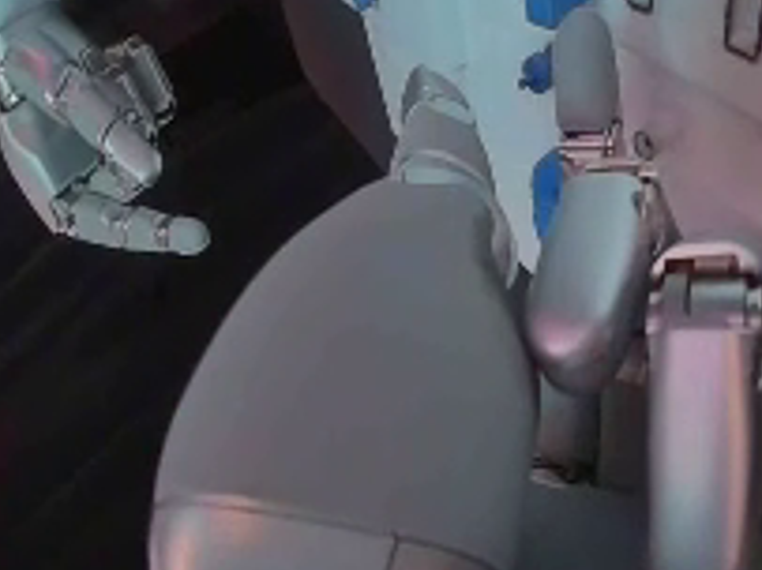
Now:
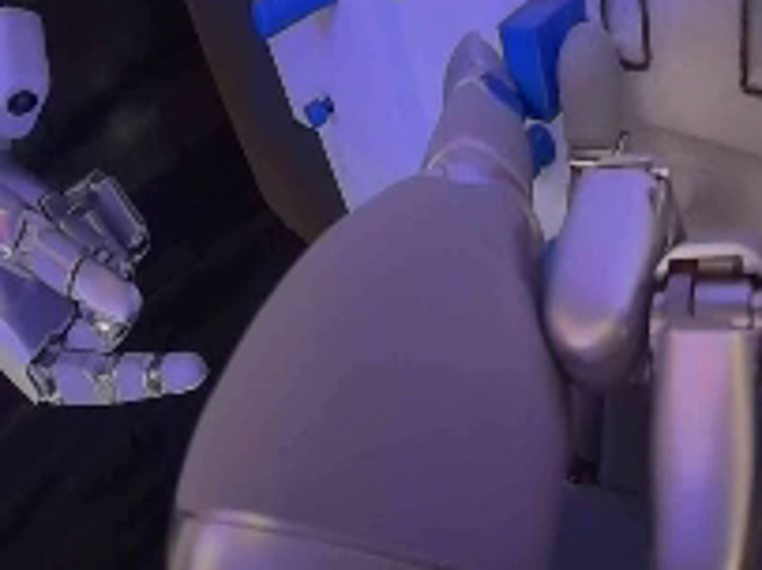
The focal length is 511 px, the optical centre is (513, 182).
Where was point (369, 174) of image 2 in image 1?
[404, 60]
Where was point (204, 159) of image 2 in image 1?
[246, 23]
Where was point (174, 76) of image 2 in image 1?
out of view
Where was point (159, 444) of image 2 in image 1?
[177, 289]
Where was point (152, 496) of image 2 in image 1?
[165, 337]
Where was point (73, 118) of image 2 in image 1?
out of view
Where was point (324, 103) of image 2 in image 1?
out of view
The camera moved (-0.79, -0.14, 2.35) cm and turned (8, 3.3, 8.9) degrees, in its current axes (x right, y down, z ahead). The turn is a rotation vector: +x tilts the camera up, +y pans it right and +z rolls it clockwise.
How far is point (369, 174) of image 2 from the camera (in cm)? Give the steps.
In image 1: (404, 60)
Lens distortion: too large to triangulate
Depth by eye ≈ 30.9 cm
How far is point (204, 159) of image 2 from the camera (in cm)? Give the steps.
In image 1: (246, 23)
Lens distortion: too large to triangulate
Depth by eye ≈ 105.4 cm
